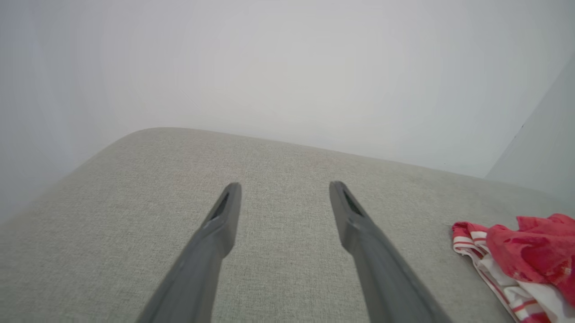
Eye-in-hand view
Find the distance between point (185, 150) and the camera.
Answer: Approximately 37.8 cm
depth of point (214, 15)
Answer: Approximately 47.9 cm
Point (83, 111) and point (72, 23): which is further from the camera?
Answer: Point (83, 111)
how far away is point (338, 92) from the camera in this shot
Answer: Approximately 57.6 cm
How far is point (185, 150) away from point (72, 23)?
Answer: Approximately 45.6 cm
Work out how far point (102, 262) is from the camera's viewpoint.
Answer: Approximately 19.4 cm
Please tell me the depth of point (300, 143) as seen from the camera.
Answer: Approximately 64.5 cm
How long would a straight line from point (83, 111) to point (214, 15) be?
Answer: Approximately 45.1 cm
